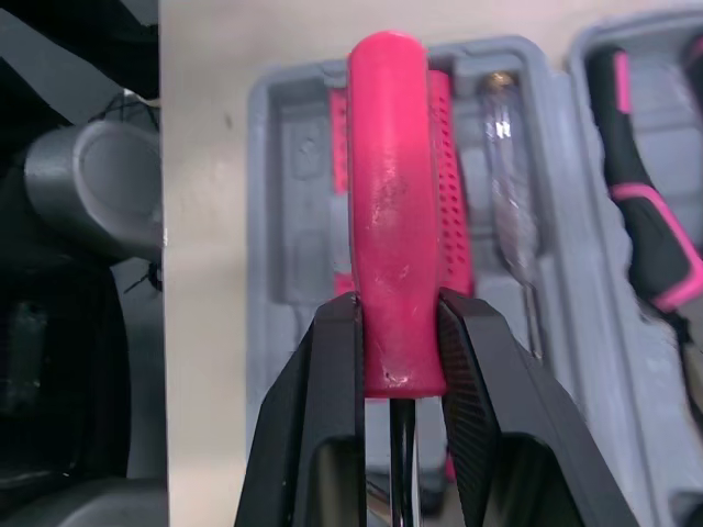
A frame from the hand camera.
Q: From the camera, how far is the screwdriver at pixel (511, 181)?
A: It's 164 millimeters away.
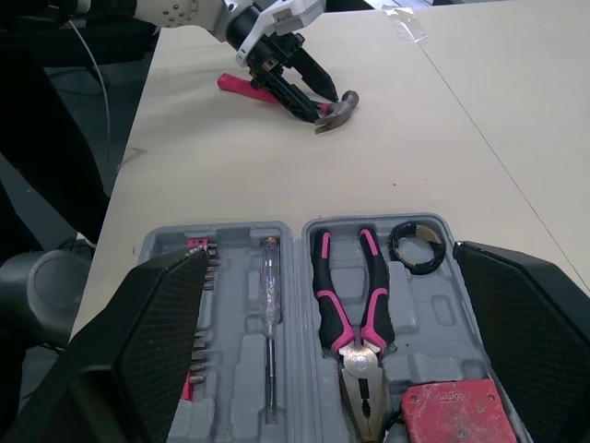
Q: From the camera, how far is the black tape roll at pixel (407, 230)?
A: It's 296 millimeters away.
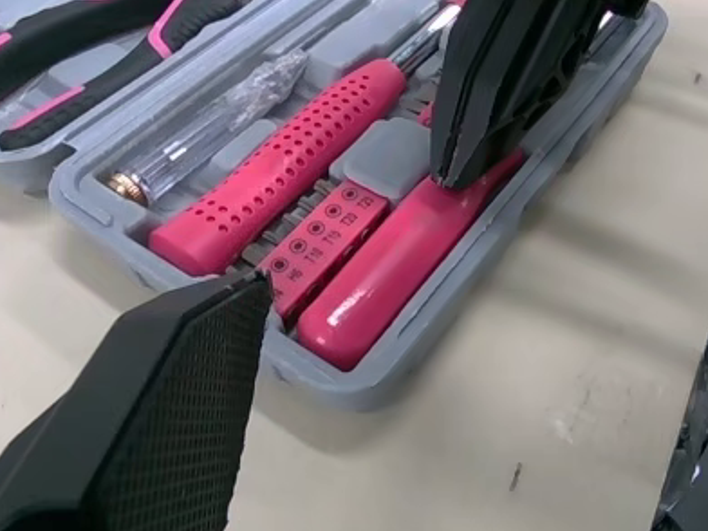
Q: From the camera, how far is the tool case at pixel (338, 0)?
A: It's 256 millimeters away.
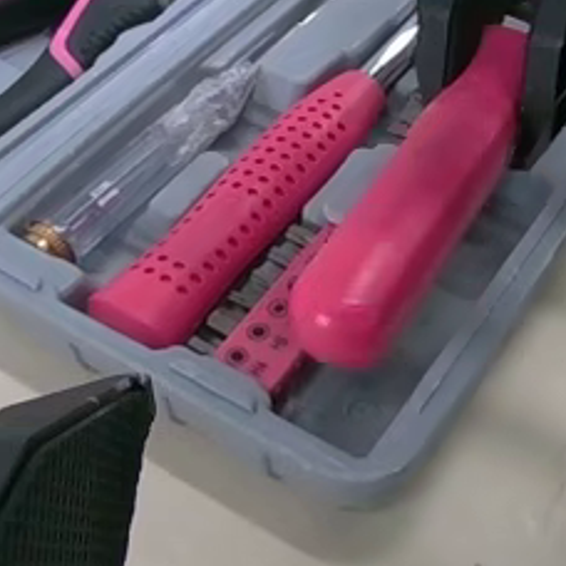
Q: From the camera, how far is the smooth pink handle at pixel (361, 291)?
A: It's 184 millimeters away.
